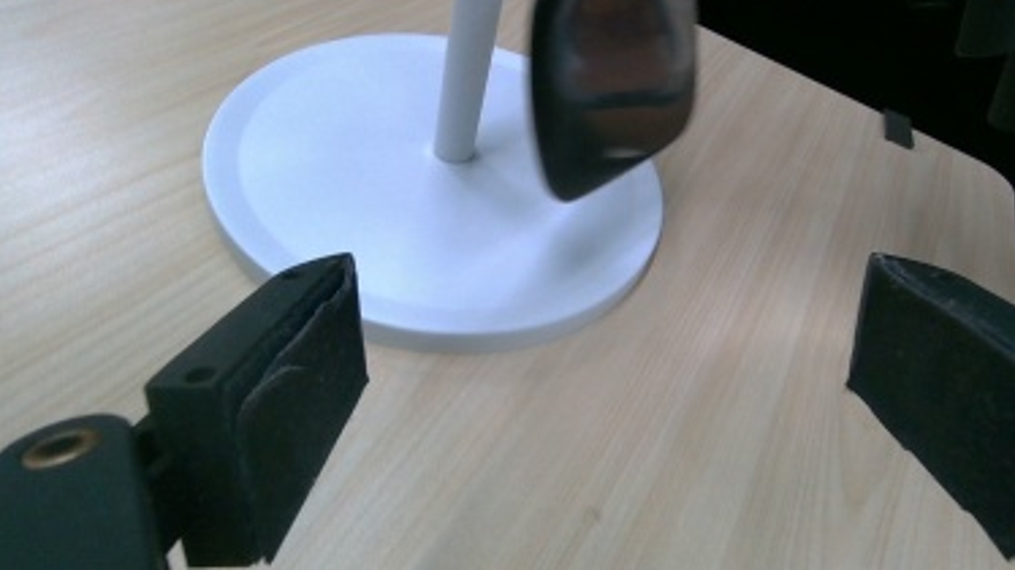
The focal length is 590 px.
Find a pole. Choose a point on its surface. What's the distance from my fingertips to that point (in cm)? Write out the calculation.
Where the fingertips would meet: at (601, 278), depth ≈ 11.2 cm
Pole: at (473, 39), depth ≈ 22.8 cm
Ahead = object depth − fingertip depth = 22.8 − 11.2 = 11.6 cm
Right of the fingertips ≈ -3.9 cm
Down from the fingertips ≈ -8.6 cm
Straight-line distance = √(ahead² + right² + down²) = √(11.6² + (-3.9)² + (-8.6)²) = 15.0 cm
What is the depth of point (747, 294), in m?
0.27
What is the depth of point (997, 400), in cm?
6.7
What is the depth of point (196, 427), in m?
0.06
